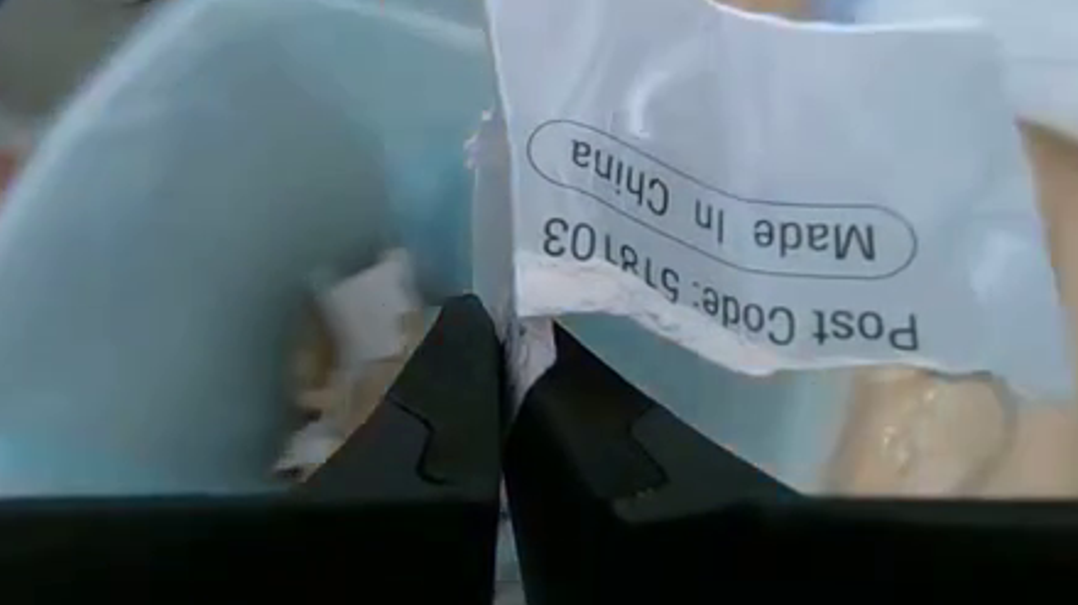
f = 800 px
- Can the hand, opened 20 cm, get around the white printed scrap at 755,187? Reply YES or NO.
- YES
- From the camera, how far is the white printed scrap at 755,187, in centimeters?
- 9.1 cm
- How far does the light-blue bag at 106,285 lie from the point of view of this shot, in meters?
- 0.272 m
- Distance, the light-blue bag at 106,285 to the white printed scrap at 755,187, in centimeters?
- 23.6 cm
